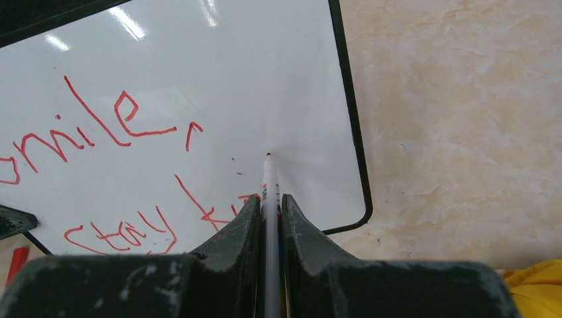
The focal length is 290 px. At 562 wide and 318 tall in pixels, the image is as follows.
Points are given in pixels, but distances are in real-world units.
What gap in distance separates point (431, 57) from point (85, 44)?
1.076 feet

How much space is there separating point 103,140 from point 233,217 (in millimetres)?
114

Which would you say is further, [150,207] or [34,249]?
[34,249]

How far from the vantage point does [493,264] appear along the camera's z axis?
0.242 m

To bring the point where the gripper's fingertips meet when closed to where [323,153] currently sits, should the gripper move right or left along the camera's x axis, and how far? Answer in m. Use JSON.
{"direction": "right", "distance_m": 0.035}

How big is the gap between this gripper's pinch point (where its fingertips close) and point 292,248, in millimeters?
66

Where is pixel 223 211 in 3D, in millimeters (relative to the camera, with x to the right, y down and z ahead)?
(-49, 42, 240)

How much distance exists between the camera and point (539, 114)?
0.912ft

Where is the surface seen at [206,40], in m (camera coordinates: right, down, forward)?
(-0.044, -0.071, 0.168)

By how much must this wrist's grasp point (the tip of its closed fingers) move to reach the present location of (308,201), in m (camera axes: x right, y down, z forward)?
(0.026, 0.013, 0.089)

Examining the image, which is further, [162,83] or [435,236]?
[435,236]

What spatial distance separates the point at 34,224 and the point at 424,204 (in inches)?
13.54

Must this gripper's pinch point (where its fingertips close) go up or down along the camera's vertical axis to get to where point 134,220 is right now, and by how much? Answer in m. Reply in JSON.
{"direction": "down", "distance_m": 0.030}

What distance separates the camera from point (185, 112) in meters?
0.192

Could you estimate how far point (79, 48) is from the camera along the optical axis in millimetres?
167

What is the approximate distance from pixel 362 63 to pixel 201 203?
242 mm

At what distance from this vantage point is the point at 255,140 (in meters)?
0.205

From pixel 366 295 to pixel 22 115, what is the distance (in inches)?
9.60

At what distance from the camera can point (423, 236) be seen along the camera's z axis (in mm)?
261

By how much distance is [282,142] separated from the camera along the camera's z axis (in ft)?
0.678

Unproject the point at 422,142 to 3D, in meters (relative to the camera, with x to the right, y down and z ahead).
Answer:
(0.144, -0.018, 0.291)

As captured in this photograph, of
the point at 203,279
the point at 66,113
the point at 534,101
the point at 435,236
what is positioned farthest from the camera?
the point at 534,101

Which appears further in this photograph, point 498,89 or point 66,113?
point 498,89

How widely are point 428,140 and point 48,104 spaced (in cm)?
32.0

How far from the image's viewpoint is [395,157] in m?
0.291

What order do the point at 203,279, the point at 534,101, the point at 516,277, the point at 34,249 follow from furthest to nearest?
the point at 34,249
the point at 534,101
the point at 516,277
the point at 203,279

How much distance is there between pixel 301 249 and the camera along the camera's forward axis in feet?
0.266
